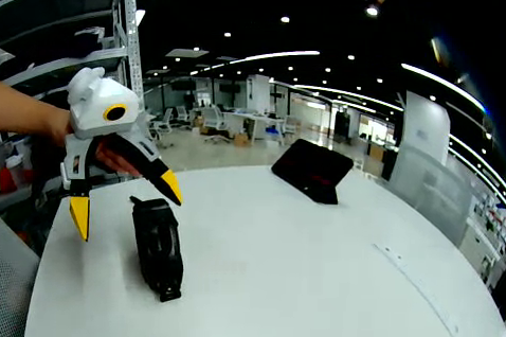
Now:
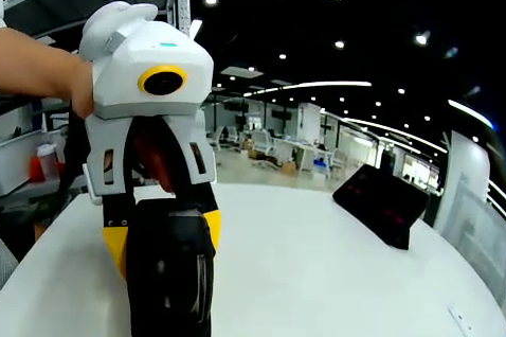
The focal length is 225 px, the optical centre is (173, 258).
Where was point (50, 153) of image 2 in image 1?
[18, 163]
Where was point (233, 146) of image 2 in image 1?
[184, 125]
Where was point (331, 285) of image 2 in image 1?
[263, 235]
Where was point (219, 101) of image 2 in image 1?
[166, 82]
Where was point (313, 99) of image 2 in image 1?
[261, 70]
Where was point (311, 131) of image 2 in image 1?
[261, 101]
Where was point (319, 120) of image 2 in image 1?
[268, 89]
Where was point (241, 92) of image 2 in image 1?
[188, 71]
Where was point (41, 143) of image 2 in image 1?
[8, 155]
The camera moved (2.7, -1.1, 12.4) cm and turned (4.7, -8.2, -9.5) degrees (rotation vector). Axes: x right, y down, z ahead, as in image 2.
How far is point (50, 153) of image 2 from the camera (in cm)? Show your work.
In image 1: (18, 163)
Lens distortion: too large to triangulate
Estimated depth ≈ 88.6 cm
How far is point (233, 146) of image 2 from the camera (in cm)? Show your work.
In image 1: (184, 125)
Lens distortion: too large to triangulate
Estimated depth ≈ 481.1 cm
